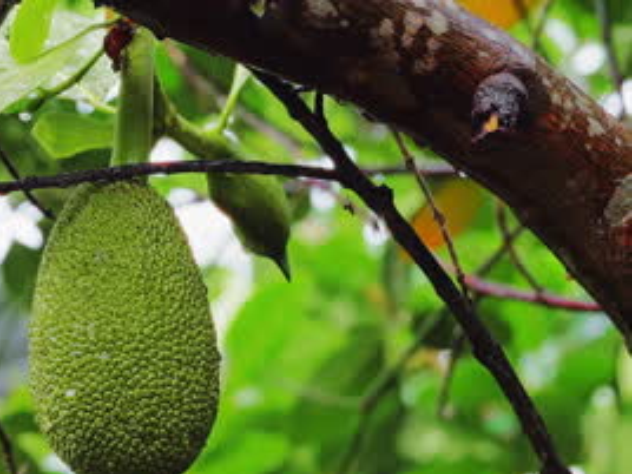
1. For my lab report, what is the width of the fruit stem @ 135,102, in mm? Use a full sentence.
In reality, the fruit stem @ 135,102 is 26 millimetres wide.
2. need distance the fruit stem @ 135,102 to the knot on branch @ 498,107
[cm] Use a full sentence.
A straight line from the fruit stem @ 135,102 to the knot on branch @ 498,107 would be 37.6 centimetres long.
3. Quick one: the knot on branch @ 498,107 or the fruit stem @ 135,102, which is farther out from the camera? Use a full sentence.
Measured from the camera, the farther of the fruit stem @ 135,102 and the knot on branch @ 498,107 is the fruit stem.
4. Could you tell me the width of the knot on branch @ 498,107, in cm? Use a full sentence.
The knot on branch @ 498,107 measures 4.1 centimetres across.
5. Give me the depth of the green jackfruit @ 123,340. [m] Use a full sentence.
From where the picture was taken, the green jackfruit @ 123,340 is about 1.663 metres away.
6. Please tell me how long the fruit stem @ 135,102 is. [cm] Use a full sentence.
The maximum extent of the fruit stem @ 135,102 is roughly 10.8 centimetres.
